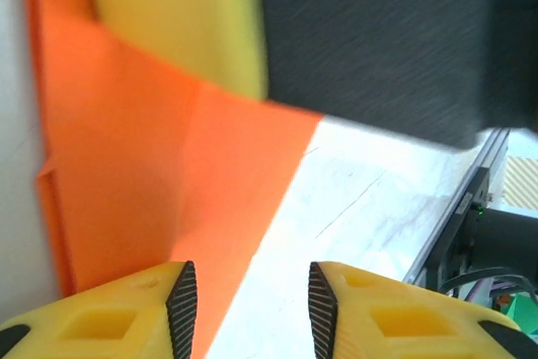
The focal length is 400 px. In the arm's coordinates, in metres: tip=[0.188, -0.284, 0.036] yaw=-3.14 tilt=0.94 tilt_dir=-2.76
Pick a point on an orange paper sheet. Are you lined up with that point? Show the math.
Orange paper sheet: pixel (167, 167)
Where the gripper would land if it went straight down: (188, 256)
Gap right in the picture: about -0.007 m
Gap up in the picture: about 0.026 m
Picture right, in the arm's axes = (cos(yaw), sin(yaw)) = (cos(-3.14), sin(-3.14)) = (-1.000, -0.002)
Picture up, in the arm's axes = (-sin(yaw), cos(yaw)) = (0.002, -1.000)
Move = gap right * picture right + gap up * picture up = -0.007 * (-1.000, -0.002) + 0.026 * (0.002, -1.000) = (0.007, -0.026) m
Target = tip + move = (0.188, -0.284) + (0.007, -0.026) = (0.195, -0.310) m
Distance to move = sqrt(0.007^2 + (-0.026)^2) = 0.027 m
Lined up (within 0.02 m)? 0.027 >= 0.02, so no
